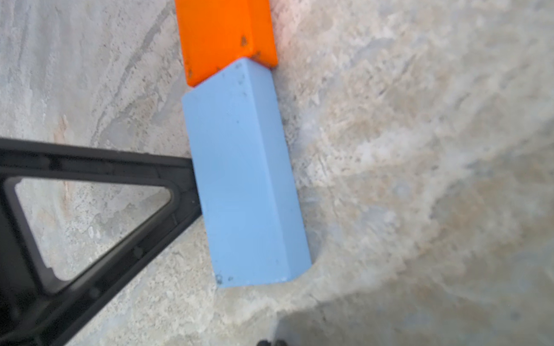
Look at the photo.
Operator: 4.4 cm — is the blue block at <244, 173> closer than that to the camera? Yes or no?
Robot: no
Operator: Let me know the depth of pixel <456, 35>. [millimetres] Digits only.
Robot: 69
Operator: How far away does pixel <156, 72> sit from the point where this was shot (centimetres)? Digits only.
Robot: 12.6
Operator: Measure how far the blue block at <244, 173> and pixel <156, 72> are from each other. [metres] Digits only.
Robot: 0.073
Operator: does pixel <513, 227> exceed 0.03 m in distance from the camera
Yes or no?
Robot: yes
